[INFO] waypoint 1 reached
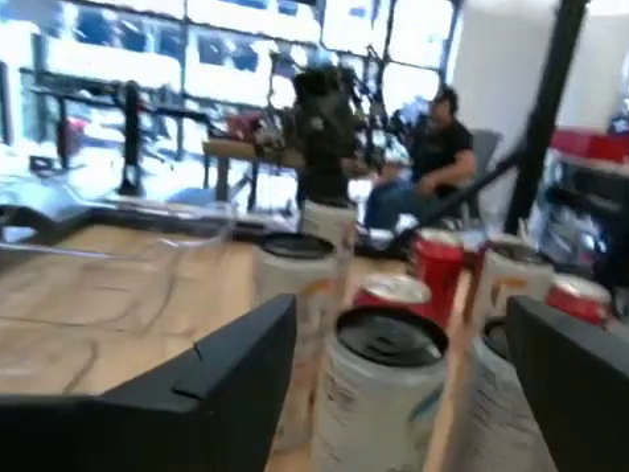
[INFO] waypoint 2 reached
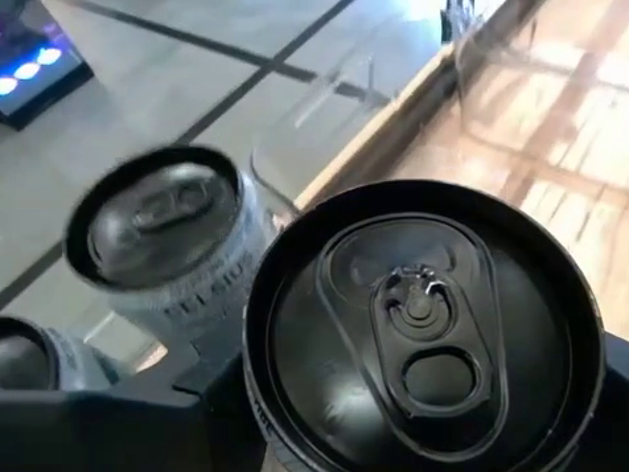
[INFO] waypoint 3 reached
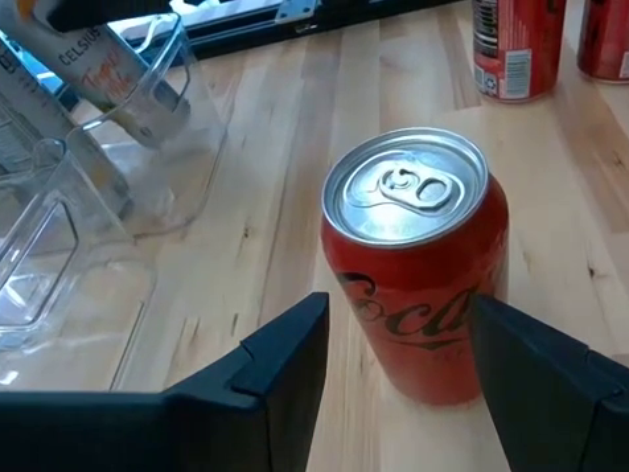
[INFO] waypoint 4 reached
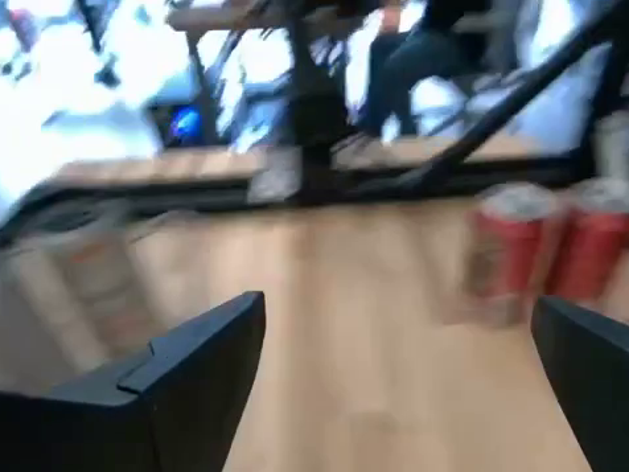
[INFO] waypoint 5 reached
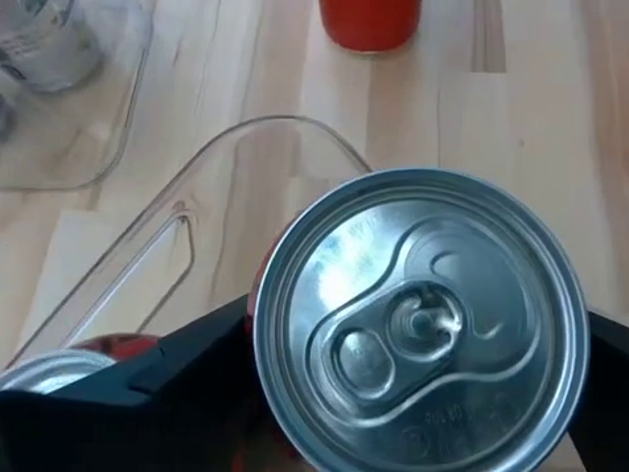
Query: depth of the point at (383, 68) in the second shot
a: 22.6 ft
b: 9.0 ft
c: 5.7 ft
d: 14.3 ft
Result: c
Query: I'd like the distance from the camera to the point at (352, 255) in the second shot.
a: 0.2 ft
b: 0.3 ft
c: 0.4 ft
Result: b
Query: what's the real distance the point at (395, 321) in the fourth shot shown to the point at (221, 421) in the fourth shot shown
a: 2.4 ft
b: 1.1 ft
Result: b
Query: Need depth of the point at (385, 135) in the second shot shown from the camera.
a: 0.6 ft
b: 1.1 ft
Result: b
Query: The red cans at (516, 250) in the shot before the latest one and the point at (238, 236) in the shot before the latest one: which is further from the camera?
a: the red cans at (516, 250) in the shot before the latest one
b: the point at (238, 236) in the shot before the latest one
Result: b
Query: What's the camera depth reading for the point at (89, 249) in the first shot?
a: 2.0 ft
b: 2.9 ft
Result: a
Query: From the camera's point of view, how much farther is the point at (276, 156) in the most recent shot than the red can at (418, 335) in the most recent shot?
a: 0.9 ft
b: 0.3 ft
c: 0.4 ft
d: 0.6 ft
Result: d
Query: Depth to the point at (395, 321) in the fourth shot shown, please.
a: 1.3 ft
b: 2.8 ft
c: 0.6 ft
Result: a
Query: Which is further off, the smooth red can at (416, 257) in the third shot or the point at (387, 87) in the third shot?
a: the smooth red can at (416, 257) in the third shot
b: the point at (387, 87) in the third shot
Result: b
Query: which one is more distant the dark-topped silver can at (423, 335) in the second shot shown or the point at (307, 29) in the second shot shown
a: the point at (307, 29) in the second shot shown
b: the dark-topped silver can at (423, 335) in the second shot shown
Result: a
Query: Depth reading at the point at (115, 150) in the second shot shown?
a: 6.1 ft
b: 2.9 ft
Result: a
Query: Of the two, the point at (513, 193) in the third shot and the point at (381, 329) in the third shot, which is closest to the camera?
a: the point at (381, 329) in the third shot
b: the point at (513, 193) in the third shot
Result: a
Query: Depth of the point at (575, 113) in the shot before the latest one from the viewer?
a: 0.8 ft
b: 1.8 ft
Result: b
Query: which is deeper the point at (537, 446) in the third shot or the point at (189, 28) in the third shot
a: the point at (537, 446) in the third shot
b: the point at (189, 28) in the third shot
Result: b
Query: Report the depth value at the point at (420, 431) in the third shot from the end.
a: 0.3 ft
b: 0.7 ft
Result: b
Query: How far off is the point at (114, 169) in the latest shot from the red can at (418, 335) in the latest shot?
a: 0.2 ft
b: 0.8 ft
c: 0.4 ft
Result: b
